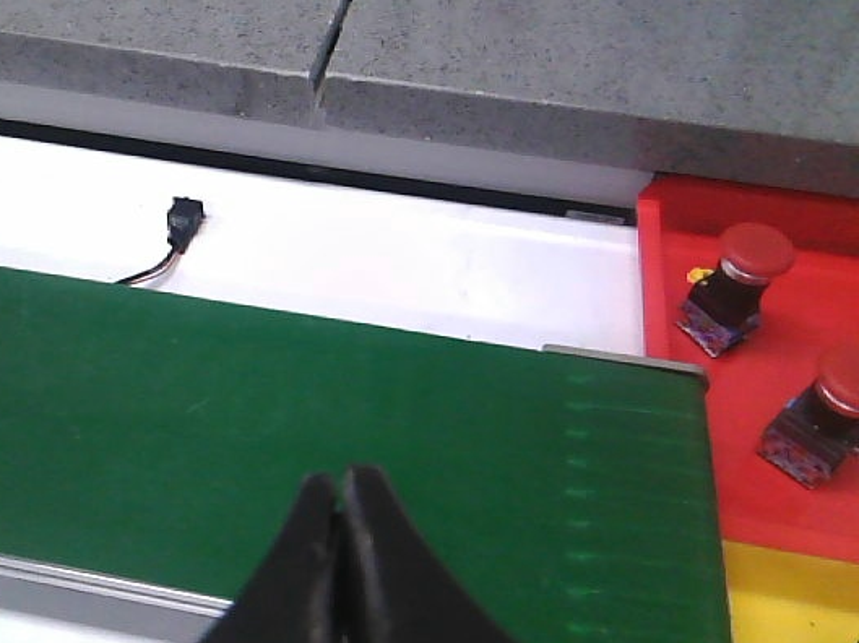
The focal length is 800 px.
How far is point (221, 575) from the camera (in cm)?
32.5
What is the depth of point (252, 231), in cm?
54.4
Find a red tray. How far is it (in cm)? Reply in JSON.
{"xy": [811, 306], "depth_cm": 50.5}
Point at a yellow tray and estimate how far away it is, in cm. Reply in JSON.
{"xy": [791, 601], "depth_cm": 38.3}
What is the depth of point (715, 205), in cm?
51.6
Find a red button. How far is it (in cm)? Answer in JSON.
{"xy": [755, 249], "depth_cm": 42.9}
